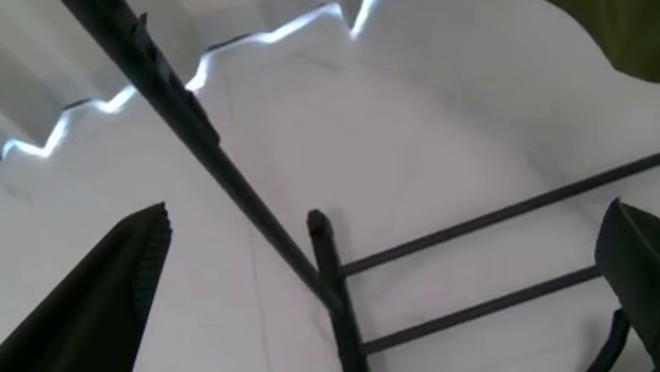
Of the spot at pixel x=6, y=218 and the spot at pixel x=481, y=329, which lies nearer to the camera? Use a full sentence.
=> Depth-wise, of the spot at pixel x=6, y=218 and the spot at pixel x=481, y=329, the nearer is the spot at pixel x=481, y=329.
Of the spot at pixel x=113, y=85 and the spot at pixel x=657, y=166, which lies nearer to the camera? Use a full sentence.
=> Depth-wise, of the spot at pixel x=113, y=85 and the spot at pixel x=657, y=166, the nearer is the spot at pixel x=657, y=166.
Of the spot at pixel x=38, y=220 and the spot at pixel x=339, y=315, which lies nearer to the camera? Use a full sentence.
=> Depth-wise, of the spot at pixel x=38, y=220 and the spot at pixel x=339, y=315, the nearer is the spot at pixel x=339, y=315.
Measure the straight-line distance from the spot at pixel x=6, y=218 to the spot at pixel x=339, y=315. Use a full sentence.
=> The Euclidean distance from the spot at pixel x=6, y=218 to the spot at pixel x=339, y=315 measures 848 mm.
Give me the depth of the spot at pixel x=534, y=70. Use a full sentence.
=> The spot at pixel x=534, y=70 is at a depth of 1064 mm.
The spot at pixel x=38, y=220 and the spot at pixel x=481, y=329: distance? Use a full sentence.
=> The spot at pixel x=38, y=220 and the spot at pixel x=481, y=329 are 961 mm apart.
